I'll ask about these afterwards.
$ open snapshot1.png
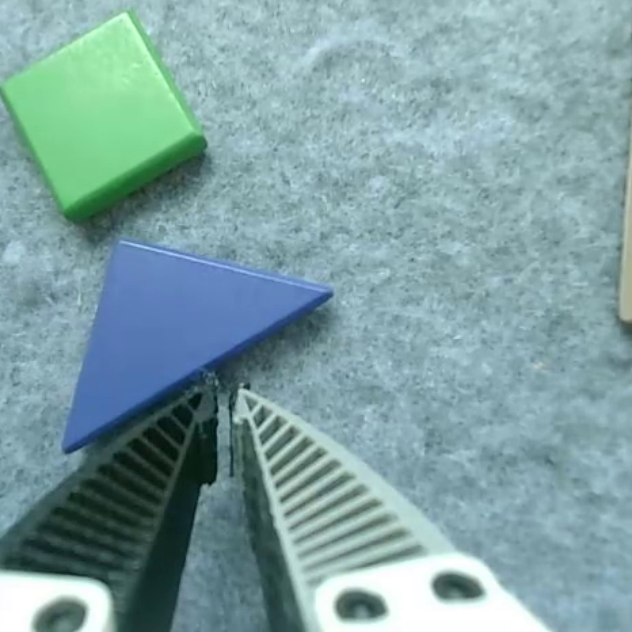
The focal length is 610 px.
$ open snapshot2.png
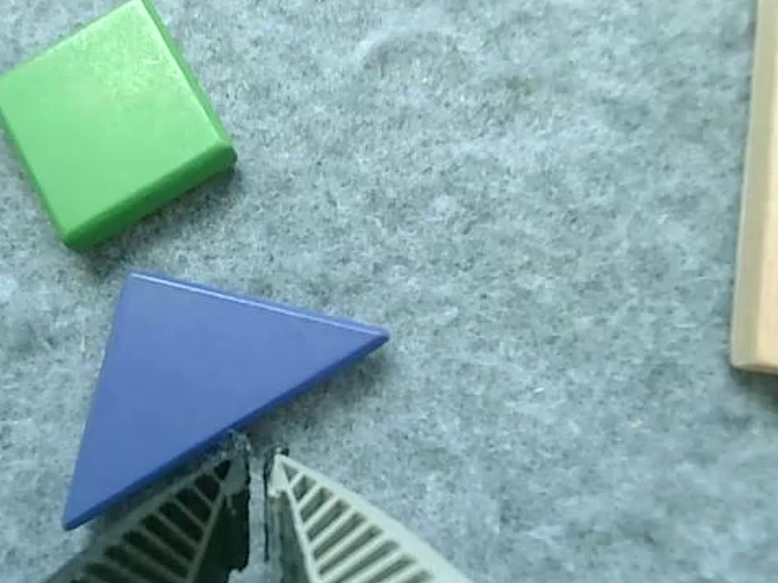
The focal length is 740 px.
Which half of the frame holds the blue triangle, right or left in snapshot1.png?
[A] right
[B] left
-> B
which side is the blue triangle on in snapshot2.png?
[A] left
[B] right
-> A
